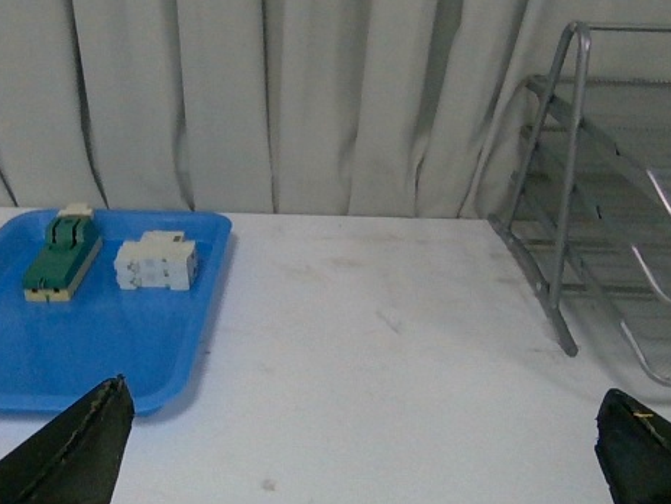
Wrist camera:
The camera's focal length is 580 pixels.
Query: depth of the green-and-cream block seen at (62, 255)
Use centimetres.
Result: 59.3 cm
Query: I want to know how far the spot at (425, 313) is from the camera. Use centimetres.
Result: 58.7 cm
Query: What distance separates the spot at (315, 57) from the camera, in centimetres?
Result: 64.4 cm
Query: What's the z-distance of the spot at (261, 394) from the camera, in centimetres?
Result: 47.3 cm
